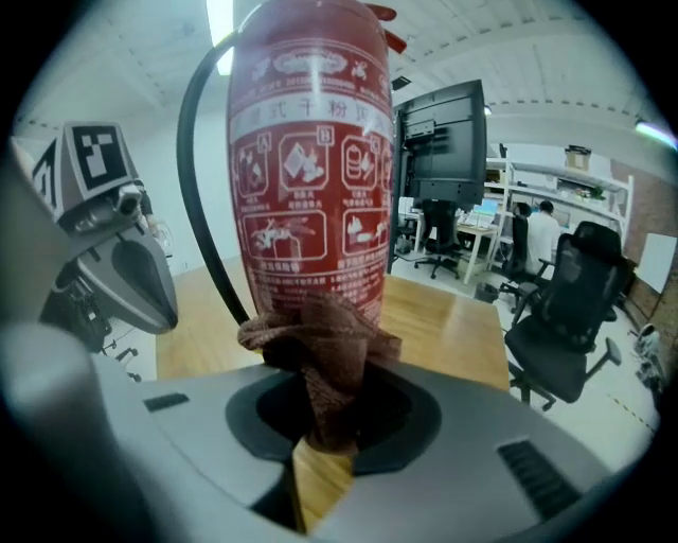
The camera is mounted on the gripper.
nearest to cam (the spot at pixel <325, 377>|the spot at pixel <450, 320>)	The spot at pixel <325, 377>.
nearest to cam (the spot at pixel <449, 355>|the spot at pixel <416, 207>)	The spot at pixel <449, 355>.
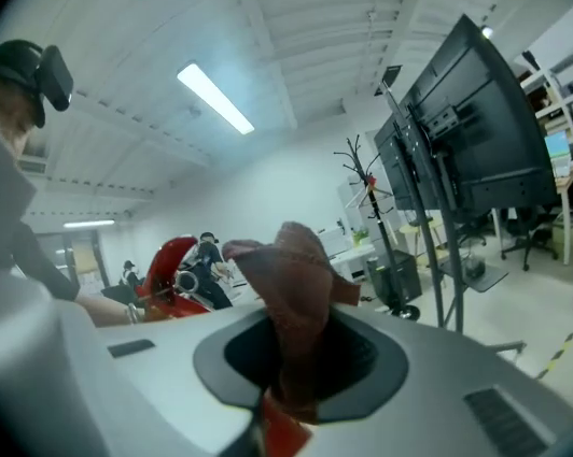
nearest to cam (the spot at pixel <307, 191>|the spot at pixel <157, 202>)	The spot at pixel <307, 191>.
nearest to cam (the spot at pixel <281, 189>|the spot at pixel <294, 73>)	The spot at pixel <294, 73>.
